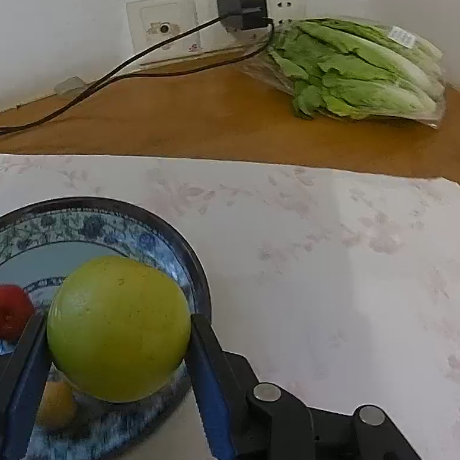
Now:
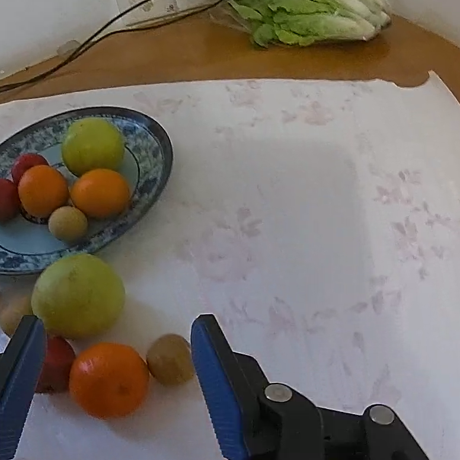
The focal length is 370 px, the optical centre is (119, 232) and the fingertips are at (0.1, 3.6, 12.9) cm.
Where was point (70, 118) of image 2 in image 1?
[66, 208]
